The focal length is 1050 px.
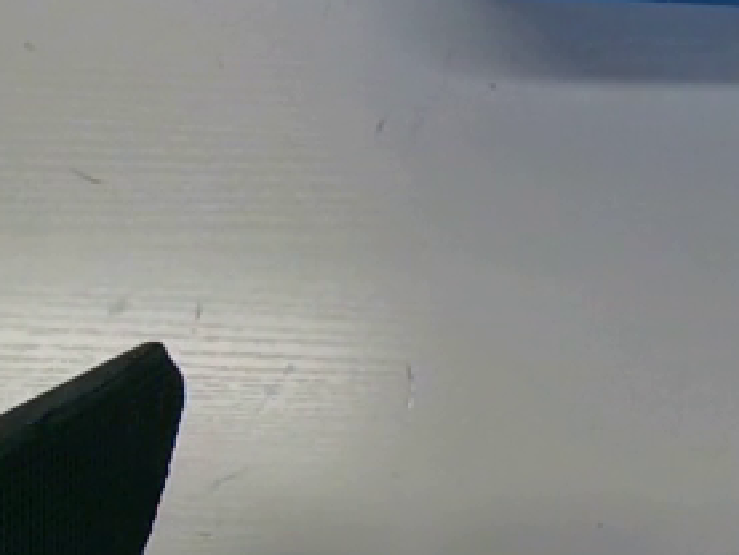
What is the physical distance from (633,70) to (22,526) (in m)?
0.37

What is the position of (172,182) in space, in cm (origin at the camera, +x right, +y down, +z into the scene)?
(-7.4, -3.6, 41.3)

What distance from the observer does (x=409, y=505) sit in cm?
39.8

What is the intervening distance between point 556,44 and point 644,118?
0.05 meters

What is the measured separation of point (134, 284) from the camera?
406mm

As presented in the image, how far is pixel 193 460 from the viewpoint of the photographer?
0.40 metres

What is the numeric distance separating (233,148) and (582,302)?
150mm

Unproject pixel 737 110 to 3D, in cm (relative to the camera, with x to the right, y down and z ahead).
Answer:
(15.8, -7.2, 43.2)

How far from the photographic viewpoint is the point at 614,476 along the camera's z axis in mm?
404

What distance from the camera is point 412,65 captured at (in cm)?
42.7

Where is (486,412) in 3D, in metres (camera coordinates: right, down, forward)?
(0.046, 0.052, 0.405)

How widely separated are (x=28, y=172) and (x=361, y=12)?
142mm

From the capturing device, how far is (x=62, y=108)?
416mm

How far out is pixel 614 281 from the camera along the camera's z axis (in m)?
0.42

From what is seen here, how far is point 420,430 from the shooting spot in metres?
0.40

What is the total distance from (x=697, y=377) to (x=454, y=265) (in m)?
0.11

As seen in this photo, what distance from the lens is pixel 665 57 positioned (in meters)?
0.43

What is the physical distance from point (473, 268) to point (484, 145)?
0.167ft
